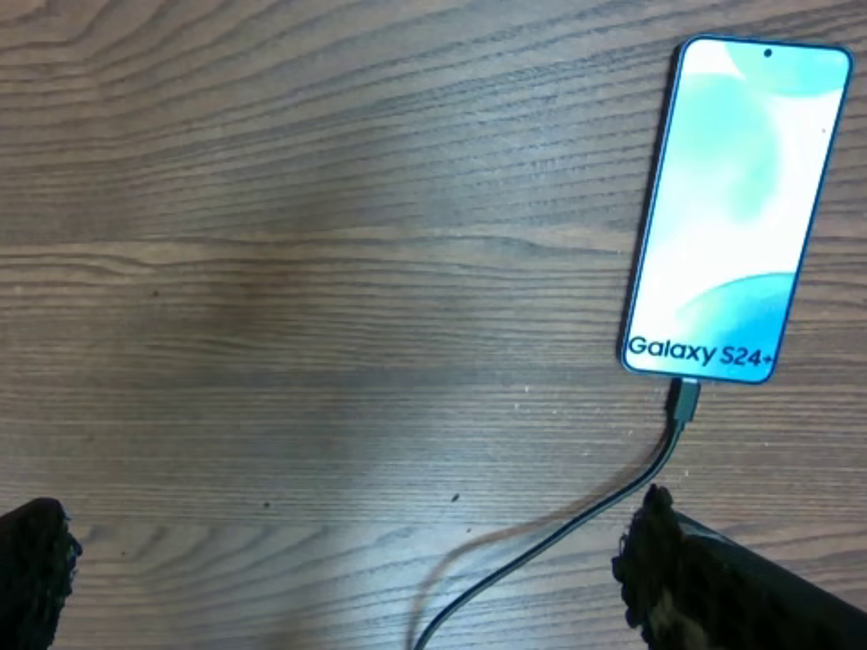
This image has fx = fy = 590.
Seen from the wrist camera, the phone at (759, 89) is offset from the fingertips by 18.2 cm to the right.
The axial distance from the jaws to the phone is 21.4 cm.
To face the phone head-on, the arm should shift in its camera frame up.
